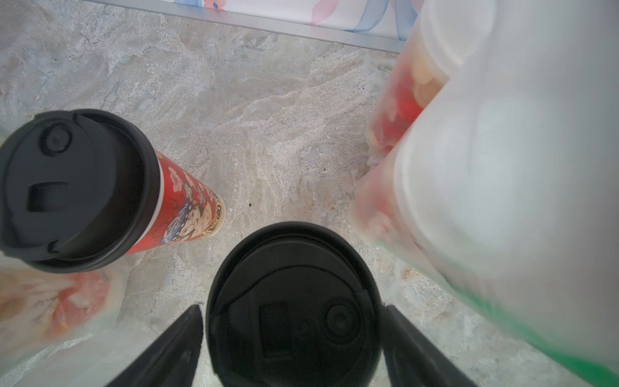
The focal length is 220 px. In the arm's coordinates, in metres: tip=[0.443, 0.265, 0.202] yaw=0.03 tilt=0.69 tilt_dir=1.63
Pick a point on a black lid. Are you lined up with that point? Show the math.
Black lid: pixel (293, 308)
Where the gripper would land, going straight down: (297, 316)
Error right in the picture: about -0.002 m
Error up in the picture: about 0.003 m
Picture right, in the arm's axes = (cos(yaw), sin(yaw)) = (cos(0.03), sin(0.03)) = (1.000, 0.030)
Picture up, in the arm's axes = (-sin(yaw), cos(yaw)) = (-0.030, 1.000)
Move = error right * picture right + error up * picture up = -0.002 * (1.000, 0.030) + 0.003 * (-0.030, 1.000) = (-0.002, 0.003) m
Goal = tip + move = (0.443, 0.265) + (-0.002, 0.003) = (0.441, 0.268) m
Distance to move = sqrt((-0.002)^2 + 0.003^2) = 0.004 m
Lined up (within 0.02 m)? 0.004 < 0.02, so yes
